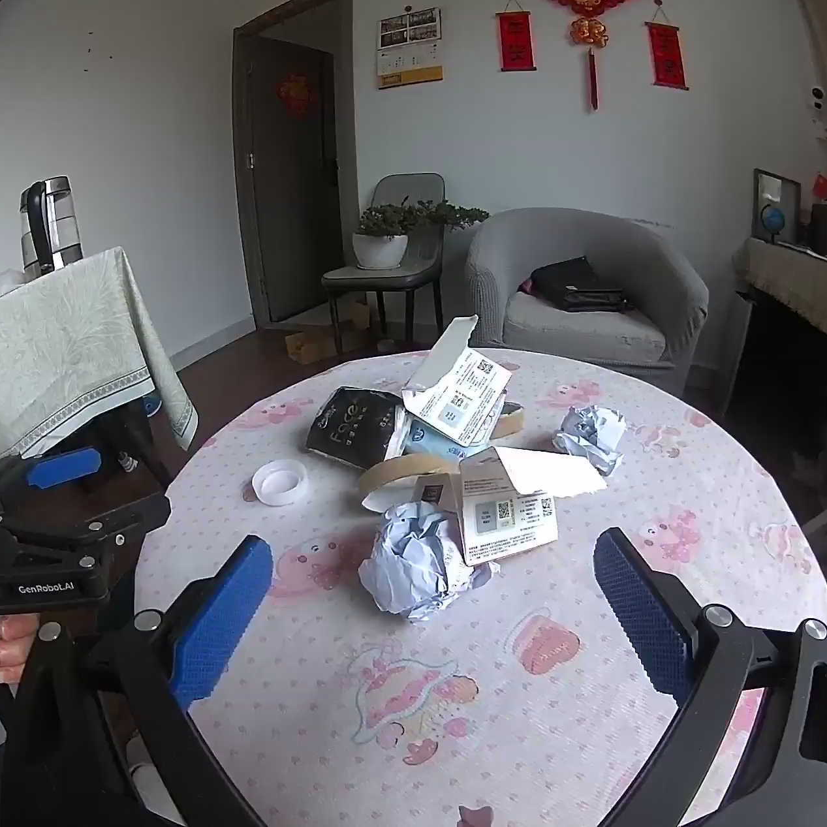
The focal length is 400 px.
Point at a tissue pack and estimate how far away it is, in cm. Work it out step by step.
Location: (355, 429)
Edge pixels: (347, 465), (375, 389)
Size in the image = √((375 − 347)² + (465 − 389)²) = 81 px
Actual size ≈ 5.8 cm
Depth = focal length × actual size ÷ size in the image = 400 × 5.8 ÷ 81 = 28.6 cm
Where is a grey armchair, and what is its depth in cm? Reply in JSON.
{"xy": [587, 329], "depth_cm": 103.2}
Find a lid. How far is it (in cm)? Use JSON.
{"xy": [280, 483], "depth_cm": 26.6}
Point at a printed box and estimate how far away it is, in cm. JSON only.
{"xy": [508, 521], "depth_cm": 19.9}
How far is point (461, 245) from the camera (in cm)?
162.6
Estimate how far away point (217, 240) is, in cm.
193.8
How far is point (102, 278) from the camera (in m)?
0.498
